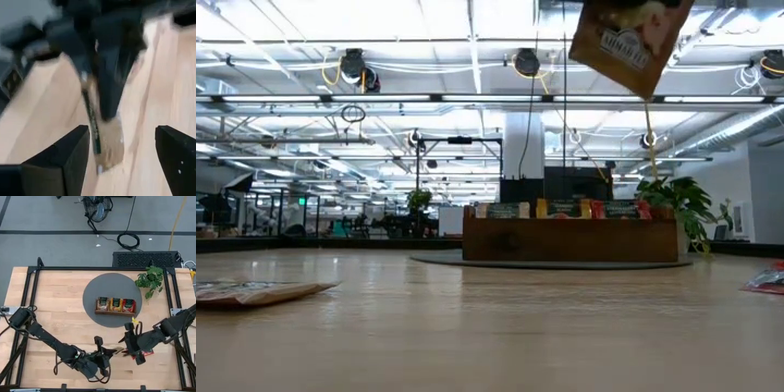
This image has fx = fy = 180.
Input: how far left right up down to get on the packet at 102,138
Answer in cm. Tell me briefly.
Output: Move 1.3 centimeters left and 1.4 centimeters down to align with the packet at 102,138.
Input: I need the approach-axis distance from the fingertips to the packet at 102,138. Answer in cm. Tell me briefly.
Output: 1.2 centimeters.
